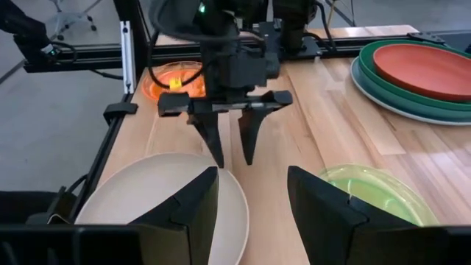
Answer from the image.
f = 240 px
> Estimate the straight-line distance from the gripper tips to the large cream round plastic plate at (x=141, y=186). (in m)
0.266 m
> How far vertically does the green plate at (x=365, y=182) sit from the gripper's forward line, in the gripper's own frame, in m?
0.121 m down
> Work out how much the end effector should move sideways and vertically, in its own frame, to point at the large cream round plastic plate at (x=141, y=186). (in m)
0.139 m left, 0.128 m down
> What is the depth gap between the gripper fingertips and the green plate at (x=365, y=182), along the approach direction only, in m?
0.186 m
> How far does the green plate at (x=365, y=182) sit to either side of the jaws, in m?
0.169 m right
